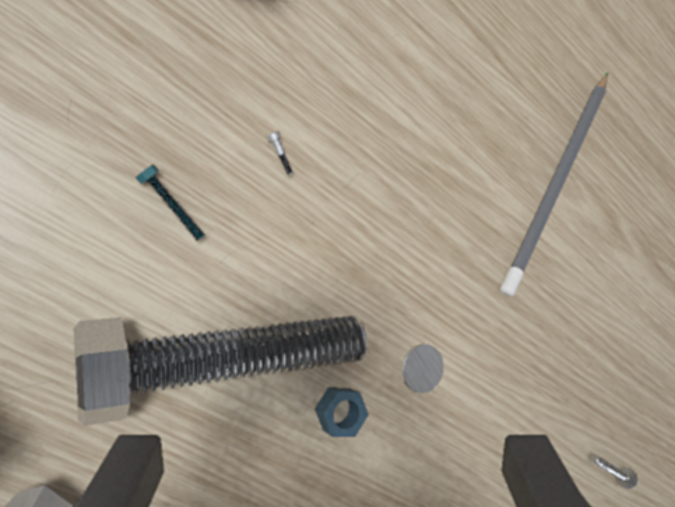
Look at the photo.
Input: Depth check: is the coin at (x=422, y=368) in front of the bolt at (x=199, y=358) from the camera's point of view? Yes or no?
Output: no
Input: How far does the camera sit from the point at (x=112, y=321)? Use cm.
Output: 19.4
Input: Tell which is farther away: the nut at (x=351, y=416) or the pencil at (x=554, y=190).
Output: pencil
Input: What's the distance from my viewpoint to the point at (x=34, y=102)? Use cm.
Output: 19.9
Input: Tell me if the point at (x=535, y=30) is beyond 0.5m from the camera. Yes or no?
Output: no
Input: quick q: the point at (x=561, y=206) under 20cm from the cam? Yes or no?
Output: no
